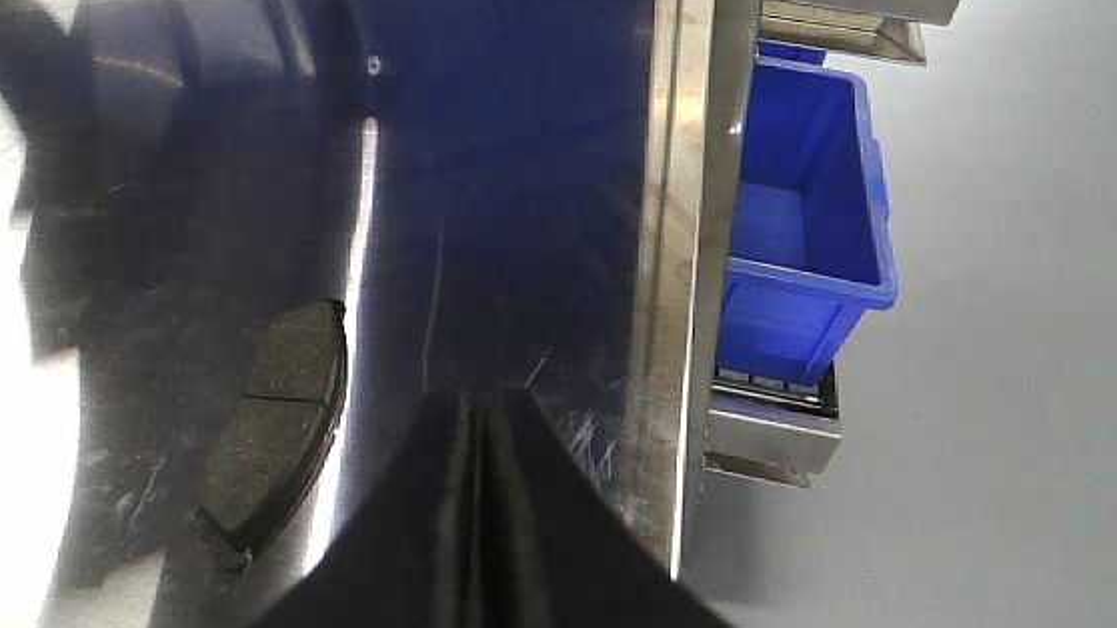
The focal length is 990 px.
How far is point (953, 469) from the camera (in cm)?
119.0
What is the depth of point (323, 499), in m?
0.351
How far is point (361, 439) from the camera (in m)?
0.369
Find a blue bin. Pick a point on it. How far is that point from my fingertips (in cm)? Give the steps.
Where the fingertips would meet: at (473, 461), depth ~ 12.0 cm
Blue bin: at (807, 303), depth ~ 96.6 cm
Forward = object depth - fingertip depth = 96.6 - 12.0 = 84.6 cm
Right of the fingertips ~ 32.6 cm
Down from the fingertips ~ 5.6 cm
Distance = sqrt(forward**2 + right**2 + down**2) = sqrt(84.6**2 + 32.6**2 + 5.6**2) = 90.8 cm
